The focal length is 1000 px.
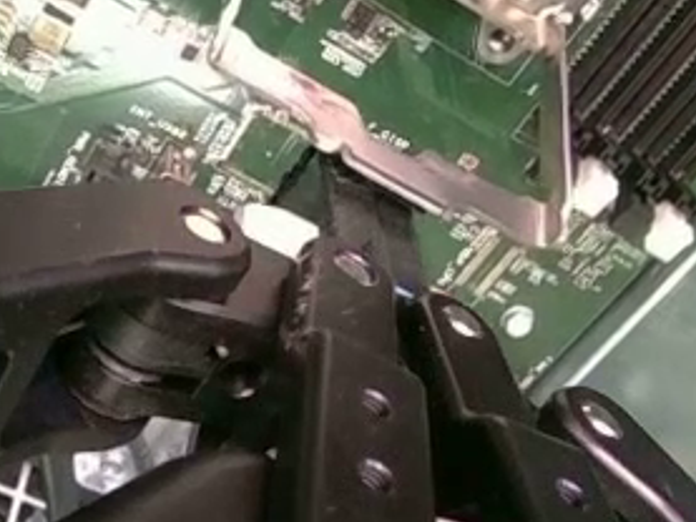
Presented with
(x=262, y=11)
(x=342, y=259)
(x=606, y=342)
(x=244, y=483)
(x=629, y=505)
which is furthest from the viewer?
(x=606, y=342)

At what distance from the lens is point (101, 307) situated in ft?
0.35

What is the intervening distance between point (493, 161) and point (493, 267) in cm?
2.7

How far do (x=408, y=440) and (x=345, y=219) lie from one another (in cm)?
6.2

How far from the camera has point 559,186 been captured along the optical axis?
19.6cm

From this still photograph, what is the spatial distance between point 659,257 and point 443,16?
67 millimetres

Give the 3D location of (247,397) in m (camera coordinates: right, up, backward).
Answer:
(-0.012, -0.016, -0.115)

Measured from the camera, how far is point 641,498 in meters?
0.11

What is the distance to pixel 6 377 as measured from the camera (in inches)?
3.89

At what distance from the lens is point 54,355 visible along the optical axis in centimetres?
10.8

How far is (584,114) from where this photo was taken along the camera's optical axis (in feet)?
0.68

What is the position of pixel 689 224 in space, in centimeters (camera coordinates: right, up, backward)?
(7.0, 0.7, -20.9)

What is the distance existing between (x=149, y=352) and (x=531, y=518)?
0.153 feet

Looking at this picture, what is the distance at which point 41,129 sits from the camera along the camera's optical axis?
0.669ft

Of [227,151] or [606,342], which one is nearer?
[227,151]

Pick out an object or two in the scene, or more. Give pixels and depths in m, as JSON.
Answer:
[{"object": "thin metal lever rod", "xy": [564, 86], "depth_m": 0.199}]

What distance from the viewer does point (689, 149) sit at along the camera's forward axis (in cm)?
21.3
